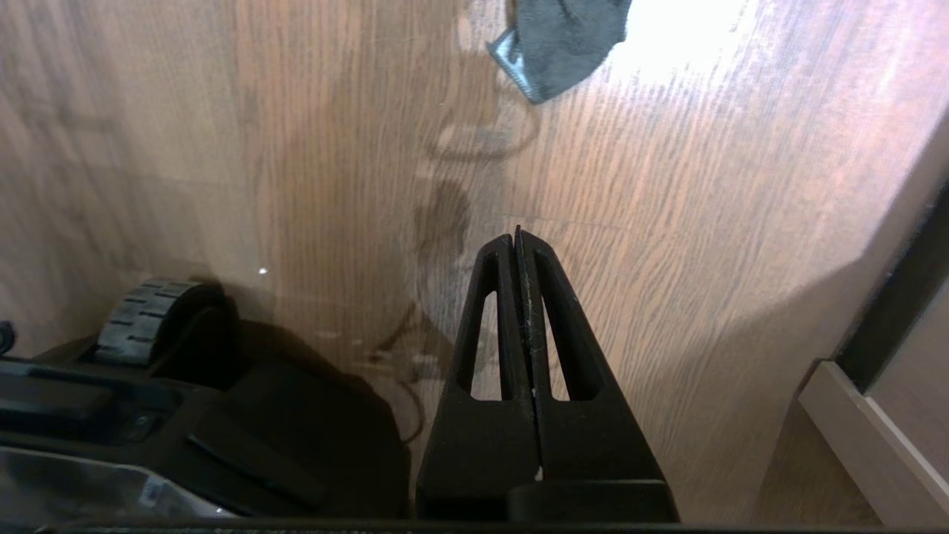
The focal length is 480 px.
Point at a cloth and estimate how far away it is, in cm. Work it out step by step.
Pixel: (563, 41)
Endpoints: (489, 52), (609, 52)
Apparent size = 609 - 489 = 120 px
Physical size: about 9.6 cm
Depth = focal length * physical size / apparent size = 480 * 9.6 / 120 = 38.4 cm
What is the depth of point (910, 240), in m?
0.441
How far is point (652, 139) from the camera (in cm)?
42.1
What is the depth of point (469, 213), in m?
0.468
